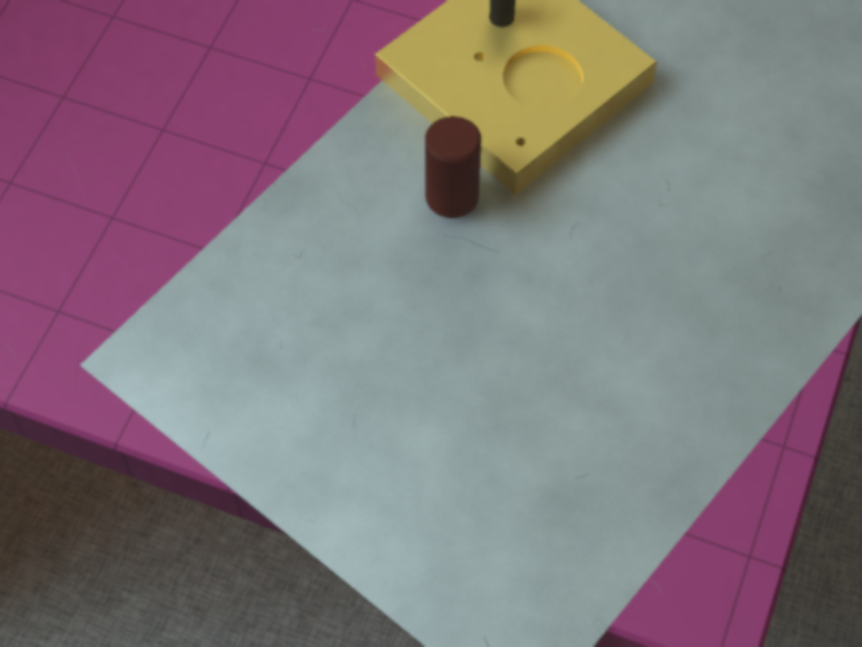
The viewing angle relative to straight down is 29°.
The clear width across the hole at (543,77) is 4cm.
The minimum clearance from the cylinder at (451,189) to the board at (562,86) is 1cm.
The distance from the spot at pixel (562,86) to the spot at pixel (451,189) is 8cm.
